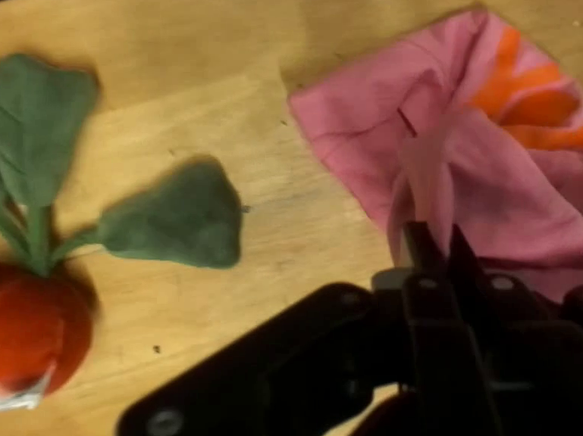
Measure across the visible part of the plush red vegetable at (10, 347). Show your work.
Real size ≈ 6.8 cm
Edges: (10, 264), (10, 397)
Size in the image = 397 - 264 = 133 px
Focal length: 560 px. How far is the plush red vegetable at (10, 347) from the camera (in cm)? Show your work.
Distance from the camera = focal length * real size / size in the image = 560 * 6.8 / 133 = 28.6 cm
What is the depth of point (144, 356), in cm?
36.2
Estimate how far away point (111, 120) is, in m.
0.308
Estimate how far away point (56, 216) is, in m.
0.323
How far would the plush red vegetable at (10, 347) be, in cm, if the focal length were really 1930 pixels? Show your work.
Distance from the camera = focal length * real size / size in the image = 1930 * 6.8 / 133 = 98.7 cm
